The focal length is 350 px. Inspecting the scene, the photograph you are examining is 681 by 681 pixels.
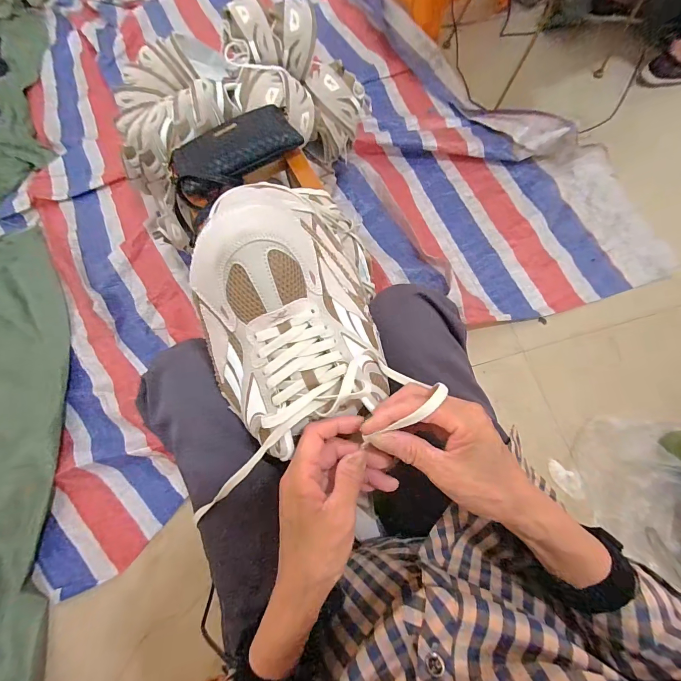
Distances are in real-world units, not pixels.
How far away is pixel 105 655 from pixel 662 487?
109.9 cm

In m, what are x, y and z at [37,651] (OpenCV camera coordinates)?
(-0.570, 0.585, 0.660)

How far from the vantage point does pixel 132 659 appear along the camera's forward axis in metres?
0.652

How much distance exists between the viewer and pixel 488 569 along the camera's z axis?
31.4 cm

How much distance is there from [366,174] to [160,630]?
113.2 cm

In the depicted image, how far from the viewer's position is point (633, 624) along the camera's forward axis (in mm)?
241

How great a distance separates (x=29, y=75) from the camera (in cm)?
113.4

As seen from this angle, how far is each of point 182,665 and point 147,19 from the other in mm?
1824

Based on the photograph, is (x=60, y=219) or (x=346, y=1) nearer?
(x=60, y=219)

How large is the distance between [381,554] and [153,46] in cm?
95.2

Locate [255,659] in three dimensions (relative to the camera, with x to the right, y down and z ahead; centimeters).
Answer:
(-5.9, 22.0, 24.2)

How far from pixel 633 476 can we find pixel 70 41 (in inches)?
78.68

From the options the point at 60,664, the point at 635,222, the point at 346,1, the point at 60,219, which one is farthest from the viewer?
the point at 346,1

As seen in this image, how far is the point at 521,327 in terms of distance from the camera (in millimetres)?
829

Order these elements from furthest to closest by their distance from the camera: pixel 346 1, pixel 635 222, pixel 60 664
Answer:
pixel 346 1
pixel 635 222
pixel 60 664

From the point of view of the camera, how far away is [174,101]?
0.629 metres

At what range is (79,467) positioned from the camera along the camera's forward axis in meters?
0.750

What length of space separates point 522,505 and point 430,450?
0.229 ft

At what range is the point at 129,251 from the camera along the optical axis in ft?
3.031

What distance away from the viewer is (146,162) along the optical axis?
2.257ft

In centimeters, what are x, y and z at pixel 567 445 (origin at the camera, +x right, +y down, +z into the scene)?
(47.6, 22.0, 73.4)

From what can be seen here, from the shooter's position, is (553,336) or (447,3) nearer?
(553,336)
